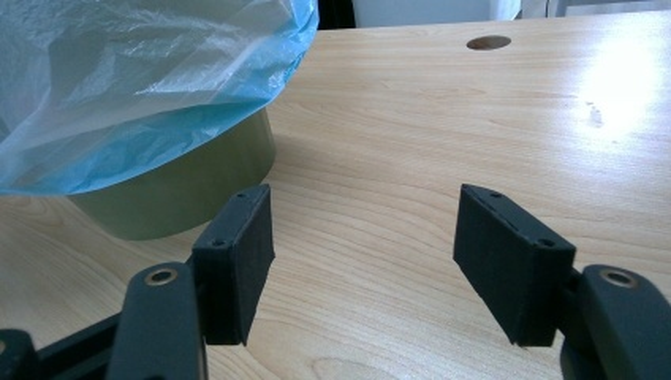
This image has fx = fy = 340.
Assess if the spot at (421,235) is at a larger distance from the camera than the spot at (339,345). yes
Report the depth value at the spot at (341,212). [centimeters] 23.7 centimetres
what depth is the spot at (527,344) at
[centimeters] 7.7 centimetres
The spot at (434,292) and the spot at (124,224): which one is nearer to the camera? the spot at (434,292)
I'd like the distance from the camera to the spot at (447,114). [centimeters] 30.6 centimetres
